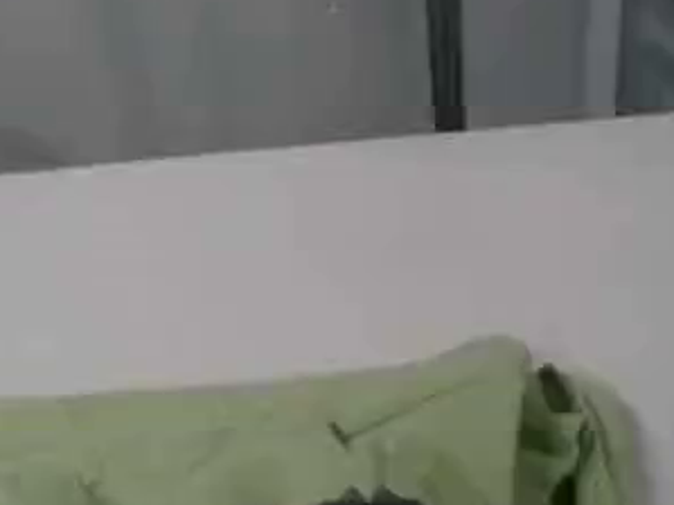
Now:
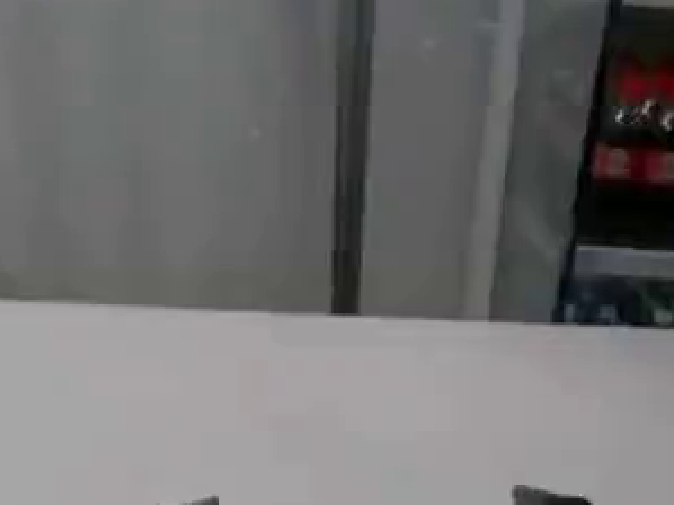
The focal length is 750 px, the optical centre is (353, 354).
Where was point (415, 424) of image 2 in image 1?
[566, 227]
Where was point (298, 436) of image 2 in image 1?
[436, 253]
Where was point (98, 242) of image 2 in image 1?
[192, 125]
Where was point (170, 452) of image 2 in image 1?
[299, 283]
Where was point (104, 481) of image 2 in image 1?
[235, 317]
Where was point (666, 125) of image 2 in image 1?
out of view
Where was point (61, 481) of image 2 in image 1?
[191, 321]
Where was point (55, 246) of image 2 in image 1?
[152, 136]
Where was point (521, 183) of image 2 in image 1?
out of view
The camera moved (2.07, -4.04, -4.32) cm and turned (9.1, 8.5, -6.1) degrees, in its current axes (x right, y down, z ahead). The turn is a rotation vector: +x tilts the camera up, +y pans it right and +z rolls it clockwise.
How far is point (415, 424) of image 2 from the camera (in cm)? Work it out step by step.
Same point in image 1: (566, 227)
Lens distortion: small
Without the rotation = (566, 227) rotated by (-9.1, -8.5, 6.1) degrees = (453, 366)
Shift in y = 366 - 424 = -58 px
Pixels from centre = 366 - 354 = 12 px
Depth = (focal length * move down - pixels from centre * move ahead) / shift = (750 * (-4.04) - 12 * (-4.32)) / (-58) = (-3030 - (-51.84)) / (-58) = -2978.16 / (-58) = 51.3 cm
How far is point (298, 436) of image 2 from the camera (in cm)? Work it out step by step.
Same point in image 1: (436, 253)
Lens distortion: small
Without the rotation = (436, 253) rotated by (-9.1, -8.5, 6.1) degrees = (328, 376)
Shift in y = 376 - 436 = -60 px
Pixels from centre = 376 - 354 = 22 px
Depth = (focal length * move down - pixels from centre * move ahead) / shift = (750 * (-4.04) - 22 * (-4.32)) / (-60) = (-3030 - (-95.04)) / (-60) = -2934.96 / (-60) = 48.9 cm
